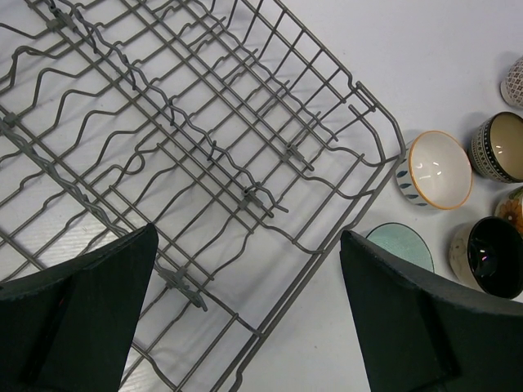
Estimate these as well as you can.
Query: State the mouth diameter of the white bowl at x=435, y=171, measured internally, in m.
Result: about 0.11 metres
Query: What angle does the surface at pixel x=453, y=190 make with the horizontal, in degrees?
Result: about 67 degrees
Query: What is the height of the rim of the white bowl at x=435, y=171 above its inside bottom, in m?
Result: about 0.05 metres
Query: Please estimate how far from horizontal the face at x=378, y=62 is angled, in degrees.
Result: about 0 degrees
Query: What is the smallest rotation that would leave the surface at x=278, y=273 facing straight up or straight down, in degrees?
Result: about 1 degree
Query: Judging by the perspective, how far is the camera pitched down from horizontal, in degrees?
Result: about 68 degrees
